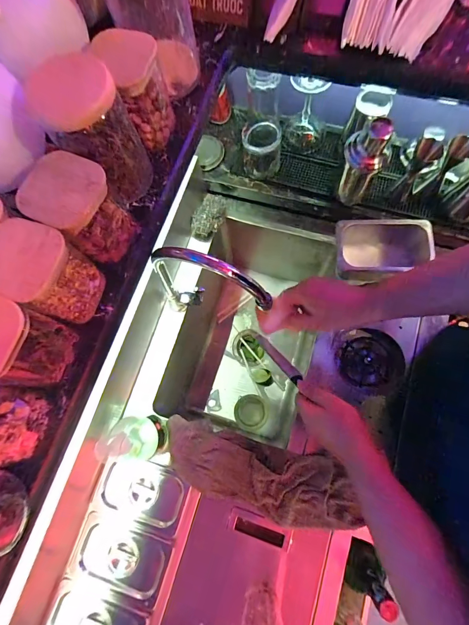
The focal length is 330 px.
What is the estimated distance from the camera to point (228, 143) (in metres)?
0.76

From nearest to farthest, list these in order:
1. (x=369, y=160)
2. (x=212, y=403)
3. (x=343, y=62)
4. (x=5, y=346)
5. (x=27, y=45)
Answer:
(x=5, y=346) < (x=27, y=45) < (x=343, y=62) < (x=369, y=160) < (x=212, y=403)

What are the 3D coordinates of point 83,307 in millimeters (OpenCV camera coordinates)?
(-180, -6, 387)

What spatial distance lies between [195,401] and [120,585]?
0.56m

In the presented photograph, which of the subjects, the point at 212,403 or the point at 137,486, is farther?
the point at 212,403

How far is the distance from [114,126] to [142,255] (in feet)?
0.50

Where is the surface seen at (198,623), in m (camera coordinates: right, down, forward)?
(-0.062, 0.535, 0.559)

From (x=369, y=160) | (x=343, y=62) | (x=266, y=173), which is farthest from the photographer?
(x=266, y=173)

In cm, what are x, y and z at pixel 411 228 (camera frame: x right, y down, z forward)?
(34.5, -16.4, 63.5)

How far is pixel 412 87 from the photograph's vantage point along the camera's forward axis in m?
0.51

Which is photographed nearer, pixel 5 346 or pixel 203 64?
pixel 5 346

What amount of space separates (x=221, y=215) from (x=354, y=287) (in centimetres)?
36.2

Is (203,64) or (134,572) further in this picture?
(134,572)

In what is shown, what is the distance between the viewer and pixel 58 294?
1.278 ft

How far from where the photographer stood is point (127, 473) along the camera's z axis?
62.9 cm

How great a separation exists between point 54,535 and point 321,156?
3.073 feet

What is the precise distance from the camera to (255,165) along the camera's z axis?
0.72 metres

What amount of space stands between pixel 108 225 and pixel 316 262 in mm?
679

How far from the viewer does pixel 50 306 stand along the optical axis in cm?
38.6

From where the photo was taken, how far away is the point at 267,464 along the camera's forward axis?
23.68 inches

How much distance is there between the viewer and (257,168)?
714 millimetres

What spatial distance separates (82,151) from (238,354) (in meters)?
0.73

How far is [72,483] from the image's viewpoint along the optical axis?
2.032ft
